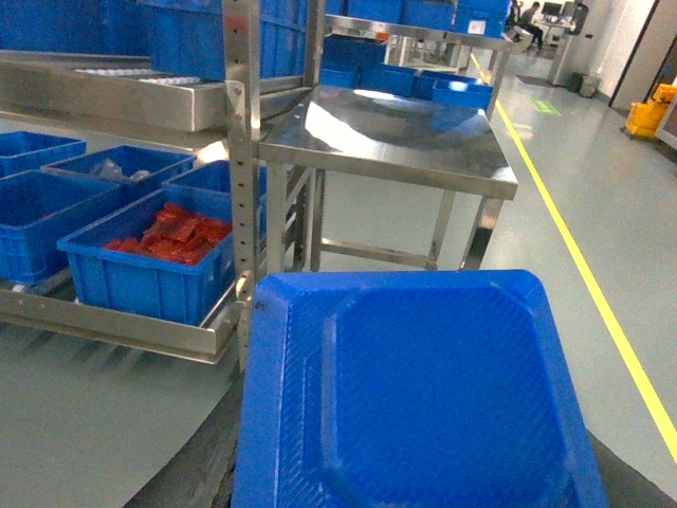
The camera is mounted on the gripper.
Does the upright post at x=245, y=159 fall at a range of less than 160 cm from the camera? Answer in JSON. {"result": true}
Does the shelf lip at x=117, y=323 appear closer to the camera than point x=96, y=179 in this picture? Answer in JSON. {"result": true}
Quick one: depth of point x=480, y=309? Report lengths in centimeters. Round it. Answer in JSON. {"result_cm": 7}
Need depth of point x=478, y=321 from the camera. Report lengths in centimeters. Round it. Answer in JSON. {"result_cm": 7}
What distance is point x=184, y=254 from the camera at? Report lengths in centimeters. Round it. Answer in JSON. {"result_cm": 119}
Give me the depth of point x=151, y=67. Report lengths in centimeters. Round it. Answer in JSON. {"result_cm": 127}
